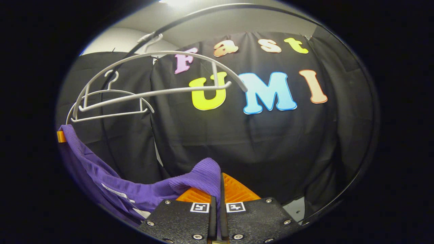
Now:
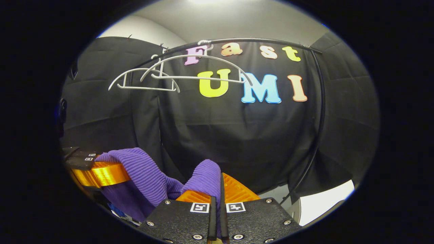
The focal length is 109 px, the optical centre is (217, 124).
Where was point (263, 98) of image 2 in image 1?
[273, 104]
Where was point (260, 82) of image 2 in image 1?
[266, 83]
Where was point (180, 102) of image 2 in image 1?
[173, 118]
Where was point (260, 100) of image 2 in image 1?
[269, 108]
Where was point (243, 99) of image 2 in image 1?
[246, 110]
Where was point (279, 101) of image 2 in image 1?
[294, 106]
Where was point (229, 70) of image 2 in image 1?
[225, 73]
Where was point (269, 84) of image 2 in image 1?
[278, 85]
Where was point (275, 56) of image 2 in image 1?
[279, 49]
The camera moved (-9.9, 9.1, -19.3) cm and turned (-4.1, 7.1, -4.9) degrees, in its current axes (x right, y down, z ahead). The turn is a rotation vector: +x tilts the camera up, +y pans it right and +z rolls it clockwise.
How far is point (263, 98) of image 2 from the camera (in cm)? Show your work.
Match in image 1: (273, 104)
Lens distortion: too large to triangulate
Estimated depth: about 78.9 cm
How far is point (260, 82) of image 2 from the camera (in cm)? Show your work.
Match in image 1: (266, 83)
Lens distortion: too large to triangulate
Estimated depth: about 79.2 cm
